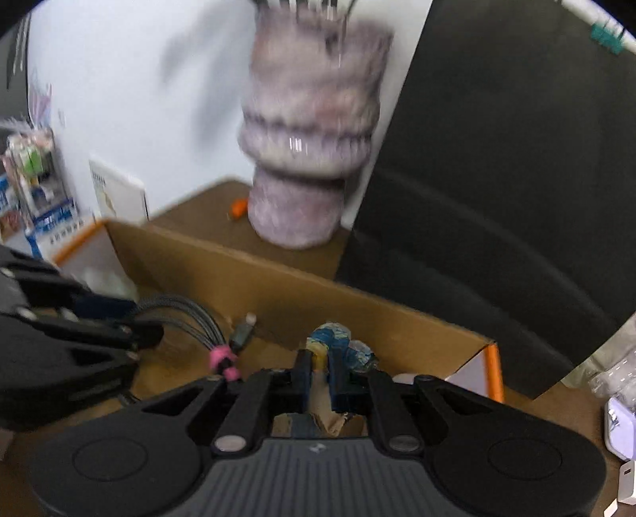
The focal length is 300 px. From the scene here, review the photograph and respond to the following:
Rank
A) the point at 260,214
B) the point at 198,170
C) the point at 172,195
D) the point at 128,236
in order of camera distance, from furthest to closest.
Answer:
the point at 172,195
the point at 198,170
the point at 260,214
the point at 128,236

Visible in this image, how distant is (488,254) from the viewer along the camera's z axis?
20.1 centimetres

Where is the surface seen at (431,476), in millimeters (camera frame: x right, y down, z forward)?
(21, 36, 45)

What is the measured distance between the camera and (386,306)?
18.1 cm

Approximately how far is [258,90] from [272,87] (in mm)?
16

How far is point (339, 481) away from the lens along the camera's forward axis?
45 millimetres

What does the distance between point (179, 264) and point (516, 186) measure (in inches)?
9.96

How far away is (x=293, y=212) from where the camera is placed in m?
0.285

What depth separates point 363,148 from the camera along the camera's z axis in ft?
0.796

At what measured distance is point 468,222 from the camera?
198mm

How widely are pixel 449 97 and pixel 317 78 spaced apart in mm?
96

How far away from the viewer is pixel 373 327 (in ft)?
0.637

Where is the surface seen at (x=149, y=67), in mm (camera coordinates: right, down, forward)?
(-339, -431, 390)

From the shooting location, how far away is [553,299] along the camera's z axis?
0.597ft

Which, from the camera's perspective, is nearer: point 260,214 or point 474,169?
point 474,169

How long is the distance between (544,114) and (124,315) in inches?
12.45

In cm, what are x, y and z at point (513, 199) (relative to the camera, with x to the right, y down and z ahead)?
(13.6, -6.1, 16.9)

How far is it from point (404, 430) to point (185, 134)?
0.560 metres

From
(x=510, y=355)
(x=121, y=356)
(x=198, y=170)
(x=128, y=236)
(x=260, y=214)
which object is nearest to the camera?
(x=121, y=356)

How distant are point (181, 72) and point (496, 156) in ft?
1.635

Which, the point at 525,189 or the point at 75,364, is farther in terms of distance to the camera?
the point at 525,189

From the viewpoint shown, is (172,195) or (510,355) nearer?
(510,355)

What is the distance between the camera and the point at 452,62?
0.139 meters
